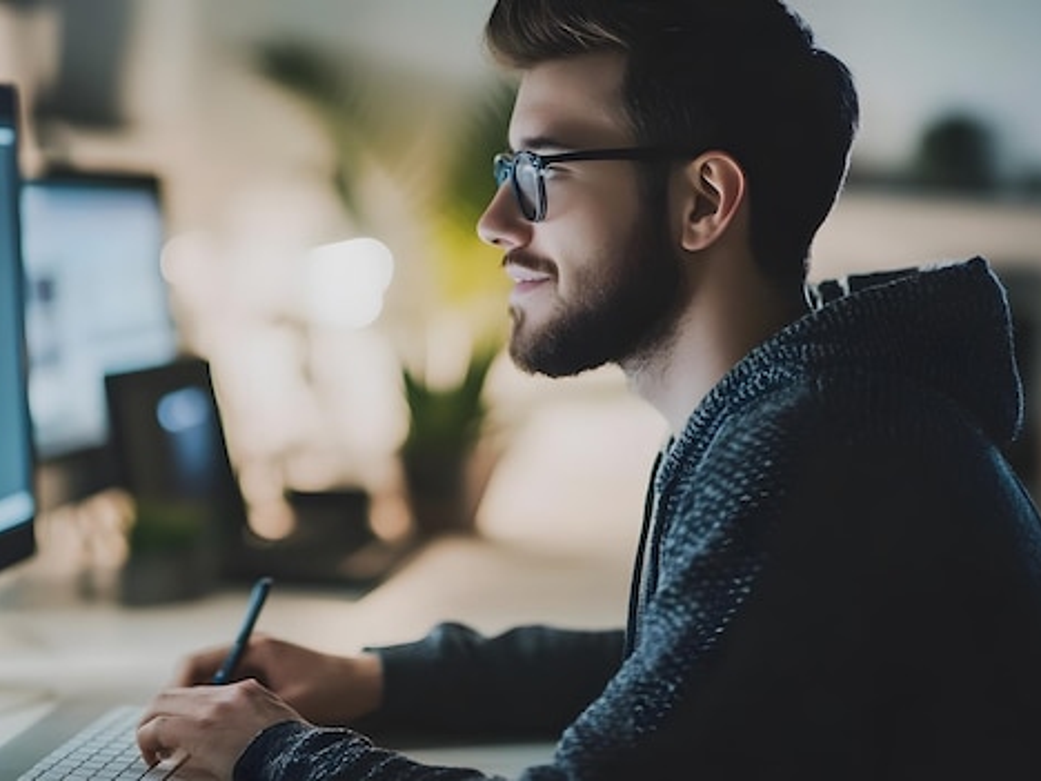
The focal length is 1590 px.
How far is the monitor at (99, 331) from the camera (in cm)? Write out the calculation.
Edge pixels: (90, 172), (102, 443)
Real span ≈ 34.8 cm
Apparent span = √((102 - 90)² + (443 - 172)²) = 271 px
Depth = focal length × real span / apparent span = 1590 × 34.8 / 271 = 204.2 cm
